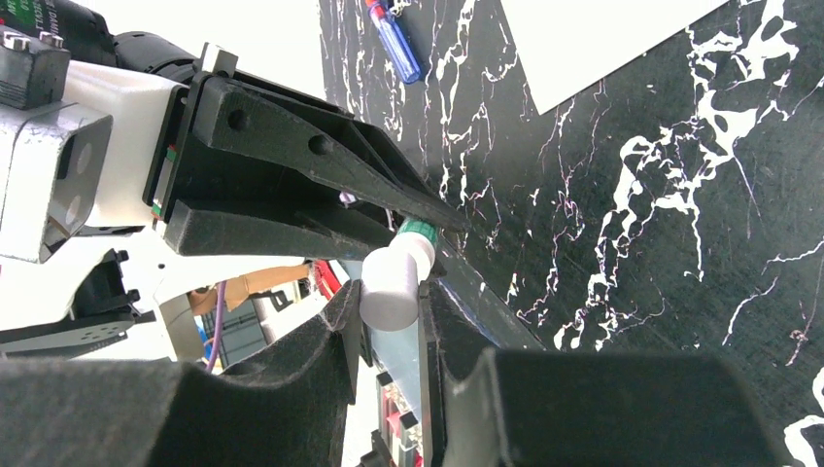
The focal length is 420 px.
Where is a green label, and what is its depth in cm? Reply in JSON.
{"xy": [413, 226], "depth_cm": 18.6}
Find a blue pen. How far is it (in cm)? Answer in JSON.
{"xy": [407, 68], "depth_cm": 43.5}
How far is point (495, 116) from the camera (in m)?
0.356
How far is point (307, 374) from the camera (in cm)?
6.9
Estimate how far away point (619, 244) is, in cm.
28.4
